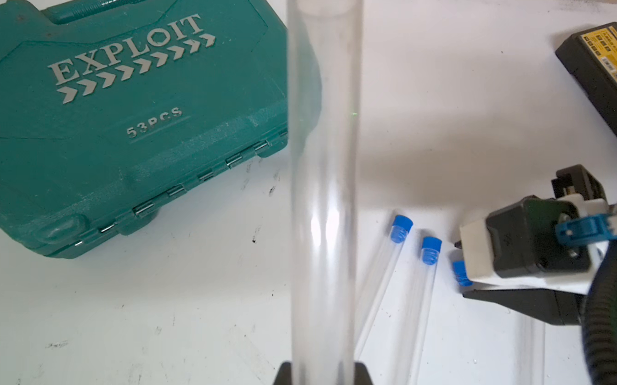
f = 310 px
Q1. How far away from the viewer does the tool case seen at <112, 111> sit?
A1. Estimated at 0.228 m.

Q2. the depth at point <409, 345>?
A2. Maybe 0.237 m.

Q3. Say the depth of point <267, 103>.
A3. Estimated at 0.243 m.

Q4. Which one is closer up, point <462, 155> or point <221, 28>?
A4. Point <221, 28> sits closer.

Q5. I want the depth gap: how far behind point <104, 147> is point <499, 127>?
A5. 0.111 m behind.

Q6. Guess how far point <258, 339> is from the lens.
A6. Around 0.230 m.

